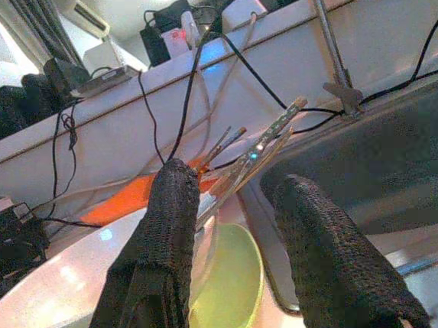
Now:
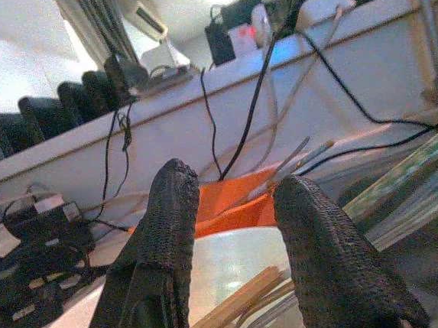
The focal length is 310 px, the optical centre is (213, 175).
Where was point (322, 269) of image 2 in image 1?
on the gripper
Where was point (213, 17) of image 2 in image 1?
[147, 20]
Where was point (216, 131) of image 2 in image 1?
[157, 126]
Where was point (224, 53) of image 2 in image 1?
[159, 55]
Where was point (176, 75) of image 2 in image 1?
[115, 76]
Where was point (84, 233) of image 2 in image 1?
[37, 231]
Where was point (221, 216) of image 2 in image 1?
hidden
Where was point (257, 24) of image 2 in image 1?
[186, 28]
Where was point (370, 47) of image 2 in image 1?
[283, 47]
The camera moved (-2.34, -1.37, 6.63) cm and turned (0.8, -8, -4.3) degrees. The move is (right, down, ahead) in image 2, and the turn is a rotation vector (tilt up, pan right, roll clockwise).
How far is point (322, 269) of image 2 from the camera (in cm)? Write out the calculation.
Match in image 1: it moves with the camera, so can't triangulate
Estimated depth ~ 6.7 cm
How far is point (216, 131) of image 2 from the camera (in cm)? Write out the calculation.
Match in image 1: (157, 126)
Lens distortion: small
Without the rotation = (157, 126) rotated by (-0.8, 8, 4.3) degrees = (204, 129)
Disparity in x = 204 - 216 = -12 px
Pixels from centre = 204 - 213 = -9 px
Depth = (focal length * move right - pixels from centre * move ahead) / disparity = (310 * (-2.34) - (-9) * 6.63) / (-12) = (-725.4 - (-59.67)) / (-12) = -665.73 / (-12) = 55.5 cm
